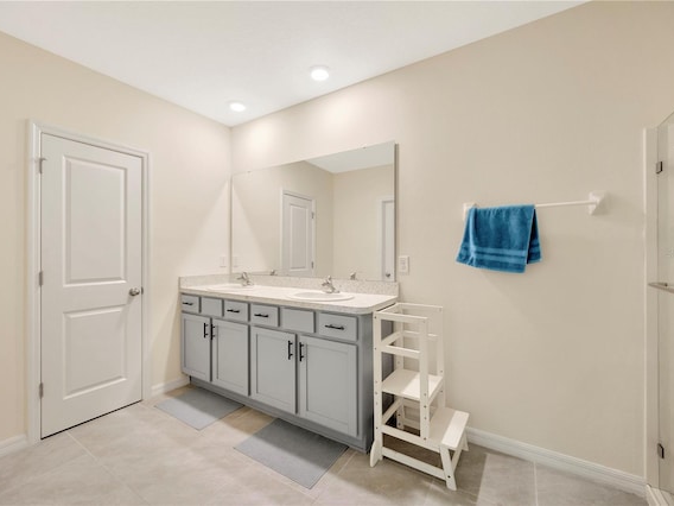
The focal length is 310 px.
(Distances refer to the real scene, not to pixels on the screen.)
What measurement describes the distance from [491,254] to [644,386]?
946 mm

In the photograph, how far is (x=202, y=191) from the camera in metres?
2.96

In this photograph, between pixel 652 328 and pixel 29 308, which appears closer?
pixel 652 328

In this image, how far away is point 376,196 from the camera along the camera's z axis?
2.32m

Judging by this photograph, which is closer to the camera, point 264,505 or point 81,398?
point 264,505

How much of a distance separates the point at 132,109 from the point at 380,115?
1973 mm

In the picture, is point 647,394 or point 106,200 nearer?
point 647,394

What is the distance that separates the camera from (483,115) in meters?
1.97

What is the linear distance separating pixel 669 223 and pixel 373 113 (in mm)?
1795

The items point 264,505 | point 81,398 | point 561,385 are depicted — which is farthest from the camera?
point 81,398

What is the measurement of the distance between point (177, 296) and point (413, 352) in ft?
7.13

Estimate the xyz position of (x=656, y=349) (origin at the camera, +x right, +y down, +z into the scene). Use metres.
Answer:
(1.57, 0.48, 1.57)

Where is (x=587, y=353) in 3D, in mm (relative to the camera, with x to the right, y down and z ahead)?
(1349, 541, 1714)

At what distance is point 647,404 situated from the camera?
62.7 inches

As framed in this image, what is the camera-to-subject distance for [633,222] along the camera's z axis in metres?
1.62

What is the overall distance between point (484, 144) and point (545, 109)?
0.34 m

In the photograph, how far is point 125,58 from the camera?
2.10 metres

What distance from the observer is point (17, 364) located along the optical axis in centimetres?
188

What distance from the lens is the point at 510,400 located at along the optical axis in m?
1.90

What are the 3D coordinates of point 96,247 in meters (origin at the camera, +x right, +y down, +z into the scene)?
(-1.77, -0.04, 2.23)

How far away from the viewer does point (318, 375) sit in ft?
6.48

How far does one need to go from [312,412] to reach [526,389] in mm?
1295

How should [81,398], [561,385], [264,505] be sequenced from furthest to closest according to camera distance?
[81,398] → [561,385] → [264,505]
